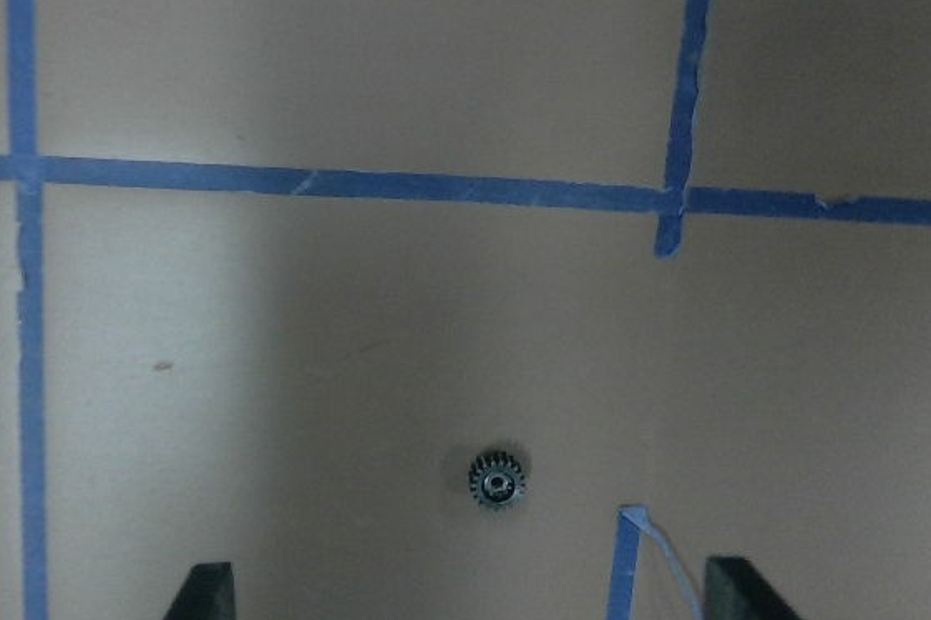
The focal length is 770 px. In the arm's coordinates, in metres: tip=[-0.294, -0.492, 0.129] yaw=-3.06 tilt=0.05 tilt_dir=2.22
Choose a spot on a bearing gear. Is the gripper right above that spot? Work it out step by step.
Bearing gear: pixel (497, 478)
Going straight down, the gripper lands at: (428, 388)
Error right in the image ≈ 0.027 m
Error up in the image ≈ -0.038 m
Image right, in the arm's axes = (cos(yaw), sin(yaw)) = (cos(-3.06), sin(-3.06)) = (-0.997, -0.082)
Image up, in the arm's axes = (-sin(yaw), cos(yaw)) = (0.082, -0.997)
Move = error right × image right + error up × image up = 0.027 × (-0.997, -0.082) + (-0.038) × (0.082, -0.997) = (-0.030, 0.036) m
Target = tip + move = (-0.294, -0.492) + (-0.030, 0.036) = (-0.324, -0.456) m
Distance to move = √((-0.030)² + 0.036²) = 0.047 m
Lined up (within 0.02 m)? 0.047 ≥ 0.02, so no
